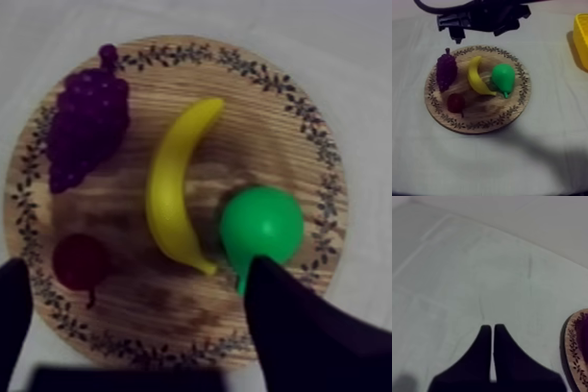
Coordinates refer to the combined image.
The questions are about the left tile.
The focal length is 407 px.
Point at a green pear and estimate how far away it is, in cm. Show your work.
Pixel: (263, 224)
Endpoints: (226, 254), (297, 202)
Apparent size = sqrt((297 - 226)^2 + (254 - 202)^2) = 88 px
True size: about 6.8 cm
Distance from the camera = focal length * true size / apparent size = 407 * 6.8 / 88 = 31.4 cm
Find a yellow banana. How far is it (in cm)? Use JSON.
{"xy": [176, 193], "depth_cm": 32.0}
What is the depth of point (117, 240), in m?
0.353
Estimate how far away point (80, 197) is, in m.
0.358
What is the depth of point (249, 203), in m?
0.293
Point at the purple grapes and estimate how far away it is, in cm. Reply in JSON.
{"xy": [87, 119], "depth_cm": 31.0}
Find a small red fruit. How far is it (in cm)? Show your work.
Pixel: (82, 261)
Endpoints: (65, 286), (96, 239)
Apparent size = sqrt((96 - 65)^2 + (286 - 239)^2) = 56 px
True size: about 4.7 cm
Distance from the camera = focal length * true size / apparent size = 407 * 4.7 / 56 = 34.2 cm
